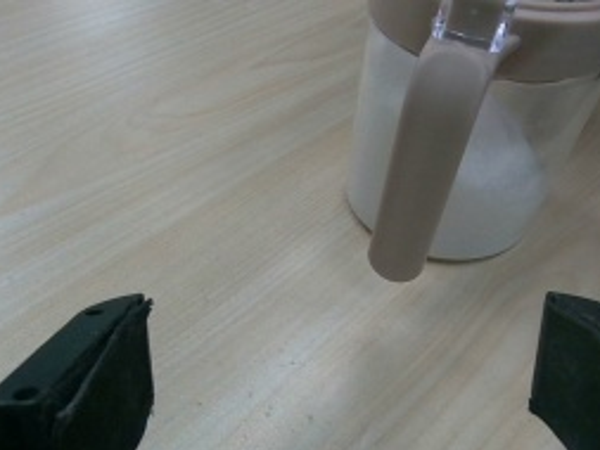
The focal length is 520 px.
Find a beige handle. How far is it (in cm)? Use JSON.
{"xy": [456, 67], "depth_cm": 11.9}
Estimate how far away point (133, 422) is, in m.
0.09
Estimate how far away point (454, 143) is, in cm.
12.7
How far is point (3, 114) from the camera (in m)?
0.25
